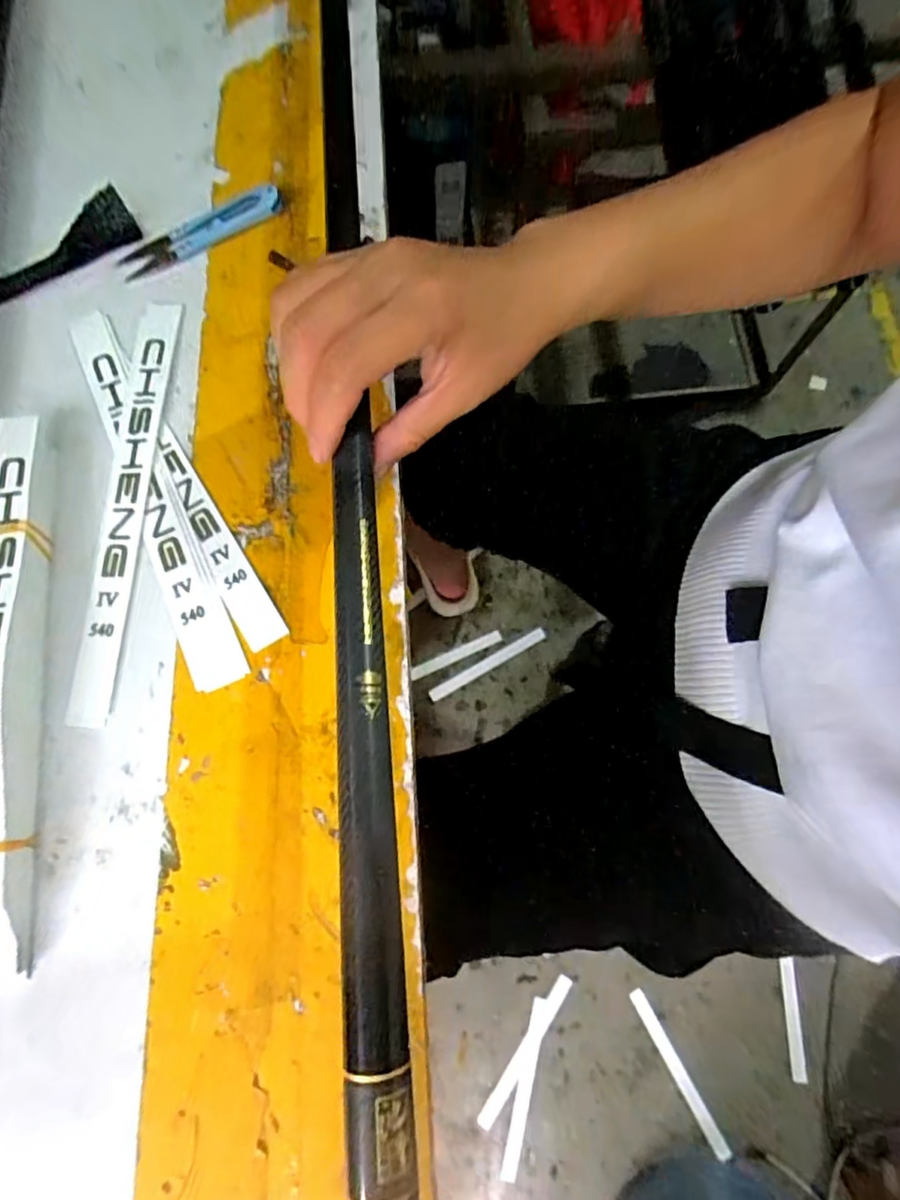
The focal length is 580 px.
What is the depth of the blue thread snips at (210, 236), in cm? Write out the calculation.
Endpoints: (125, 271), (282, 193)
True size ≈ 10.4 cm
Size in the image = √((282 - 125)² + (271 - 193)²) = 175 px
Depth = focal length × true size / size in the image = 580 × 10.4 / 175 = 34.5 cm
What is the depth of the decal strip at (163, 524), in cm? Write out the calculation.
Endpoints: (78, 319), (226, 687)
True size ≈ 20.6 cm
Size in the image = √((226 - 78)² + (687 - 319)²) = 397 px
Depth = focal length × true size / size in the image = 580 × 20.6 / 397 = 30.1 cm
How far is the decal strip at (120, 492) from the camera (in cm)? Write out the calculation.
Endpoints: (164, 303), (85, 729)
True size ≈ 22.3 cm
Size in the image = √((164 - 85)² + (729 - 303)²) = 433 px
Depth = focal length × true size / size in the image = 580 × 22.3 / 433 = 29.9 cm
